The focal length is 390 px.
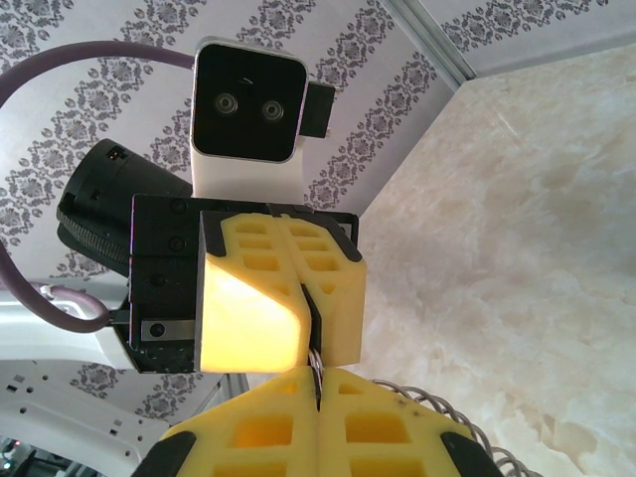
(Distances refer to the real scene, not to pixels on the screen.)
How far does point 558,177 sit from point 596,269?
138mm

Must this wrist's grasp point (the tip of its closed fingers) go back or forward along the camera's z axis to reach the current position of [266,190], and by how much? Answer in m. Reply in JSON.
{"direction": "forward", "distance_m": 0.076}

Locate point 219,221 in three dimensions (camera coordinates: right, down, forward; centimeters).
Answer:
(-3.4, -0.7, 13.5)

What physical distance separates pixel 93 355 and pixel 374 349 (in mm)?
329

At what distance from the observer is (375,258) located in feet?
2.06

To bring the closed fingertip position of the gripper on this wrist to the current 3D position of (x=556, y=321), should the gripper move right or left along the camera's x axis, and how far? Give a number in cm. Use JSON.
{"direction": "right", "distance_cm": 20.8}

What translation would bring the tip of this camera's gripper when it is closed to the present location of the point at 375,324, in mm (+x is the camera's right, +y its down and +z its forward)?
(76, 75, 437)

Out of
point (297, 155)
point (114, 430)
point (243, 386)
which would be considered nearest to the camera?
point (297, 155)

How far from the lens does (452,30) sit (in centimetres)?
72.0

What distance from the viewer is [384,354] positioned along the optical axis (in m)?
0.48

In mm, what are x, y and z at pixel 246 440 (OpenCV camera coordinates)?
(-13, 36, 71)

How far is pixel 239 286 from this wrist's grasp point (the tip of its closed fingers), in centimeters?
3.3

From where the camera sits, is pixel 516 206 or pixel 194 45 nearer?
pixel 516 206

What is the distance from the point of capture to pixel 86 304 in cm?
27.1

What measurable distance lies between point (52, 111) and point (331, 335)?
0.70m

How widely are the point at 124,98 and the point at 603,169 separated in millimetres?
675

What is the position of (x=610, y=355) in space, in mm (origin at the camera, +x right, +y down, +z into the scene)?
(221, 85, 292)

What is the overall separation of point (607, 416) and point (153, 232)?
31.9 cm

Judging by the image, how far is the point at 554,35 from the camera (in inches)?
22.87

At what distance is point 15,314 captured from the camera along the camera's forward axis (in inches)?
10.76

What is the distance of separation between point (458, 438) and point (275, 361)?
0.05 meters

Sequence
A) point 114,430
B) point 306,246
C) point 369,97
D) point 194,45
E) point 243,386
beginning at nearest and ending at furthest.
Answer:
point 306,246
point 114,430
point 194,45
point 243,386
point 369,97

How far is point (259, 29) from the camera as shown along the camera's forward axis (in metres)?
0.67

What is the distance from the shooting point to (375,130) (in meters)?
0.78

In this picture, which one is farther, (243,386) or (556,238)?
(243,386)

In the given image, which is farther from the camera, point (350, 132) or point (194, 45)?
point (350, 132)

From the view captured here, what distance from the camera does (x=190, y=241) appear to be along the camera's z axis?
0.522 feet
